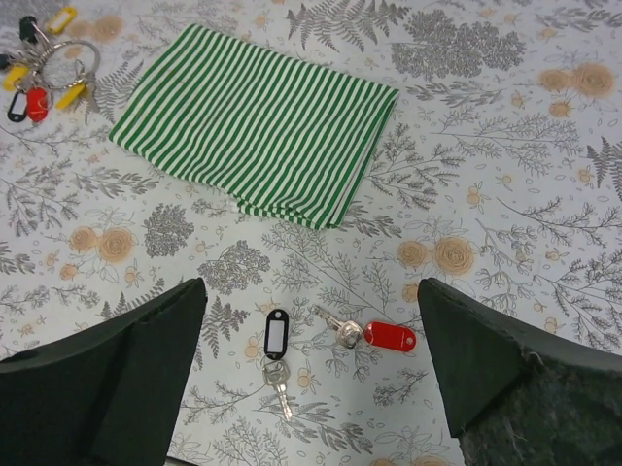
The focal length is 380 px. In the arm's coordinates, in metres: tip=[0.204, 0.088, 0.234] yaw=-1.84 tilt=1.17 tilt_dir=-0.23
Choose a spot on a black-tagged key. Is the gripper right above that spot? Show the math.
Black-tagged key: pixel (276, 340)
Where the gripper would land: (339, 325)
Error right in the image ≈ -0.062 m
Error up in the image ≈ -0.013 m
Image right, in the arm's axes = (cos(yaw), sin(yaw)) = (cos(-1.84), sin(-1.84)) = (-0.266, -0.964)
Image up, in the arm's axes = (-sin(yaw), cos(yaw)) = (0.964, -0.266)
Move = error right · image right + error up · image up = -0.062 · (-0.266, -0.964) + (-0.013) · (0.964, -0.266) = (0.004, 0.063) m
Goal = tip + move = (0.204, 0.088) + (0.004, 0.063) = (0.208, 0.151) m
Distance to move = √(0.004² + 0.063²) = 0.063 m
Lined up (within 0.02 m)? 0.063 ≥ 0.02, so no
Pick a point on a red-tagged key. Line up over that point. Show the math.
Red-tagged key: pixel (387, 337)
Where the gripper would land: (339, 325)
Error right in the image ≈ 0.045 m
Error up in the image ≈ -0.012 m
Image right, in the arm's axes = (cos(yaw), sin(yaw)) = (cos(-1.84), sin(-1.84)) = (-0.266, -0.964)
Image up, in the arm's axes = (-sin(yaw), cos(yaw)) = (0.964, -0.266)
Move = error right · image right + error up · image up = 0.045 · (-0.266, -0.964) + (-0.012) · (0.964, -0.266) = (-0.024, -0.040) m
Goal = tip + move = (0.204, 0.088) + (-0.024, -0.040) = (0.180, 0.048) m
Distance to move = √((-0.024)² + (-0.040)²) = 0.047 m
Lined up to begin with (within 0.02 m)? 0.047 ≥ 0.02, so no
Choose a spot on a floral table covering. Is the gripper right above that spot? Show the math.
Floral table covering: pixel (505, 194)
Where the gripper would land: (339, 325)
Error right in the image ≈ 0.175 m
Error up in the image ≈ 0.131 m
Image right, in the arm's axes = (cos(yaw), sin(yaw)) = (cos(-1.84), sin(-1.84)) = (-0.266, -0.964)
Image up, in the arm's axes = (-sin(yaw), cos(yaw)) = (0.964, -0.266)
Move = error right · image right + error up · image up = 0.175 · (-0.266, -0.964) + 0.131 · (0.964, -0.266) = (0.080, -0.204) m
Goal = tip + move = (0.204, 0.088) + (0.080, -0.204) = (0.284, -0.116) m
Distance to move = √(0.080² + (-0.204)²) = 0.219 m
Lined up (within 0.02 m)? 0.219 ≥ 0.02, so no
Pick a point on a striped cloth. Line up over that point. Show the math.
Striped cloth: pixel (258, 121)
Where the gripper would land: (339, 325)
Error right in the image ≈ -0.088 m
Error up in the image ≈ 0.228 m
Image right, in the arm's axes = (cos(yaw), sin(yaw)) = (cos(-1.84), sin(-1.84)) = (-0.266, -0.964)
Image up, in the arm's axes = (-sin(yaw), cos(yaw)) = (0.964, -0.266)
Move = error right · image right + error up · image up = -0.088 · (-0.266, -0.964) + 0.228 · (0.964, -0.266) = (0.243, 0.024) m
Goal = tip + move = (0.204, 0.088) + (0.243, 0.024) = (0.447, 0.112) m
Distance to move = √(0.243² + 0.024²) = 0.244 m
Lined up to begin with (within 0.02 m)? 0.244 ≥ 0.02, so no
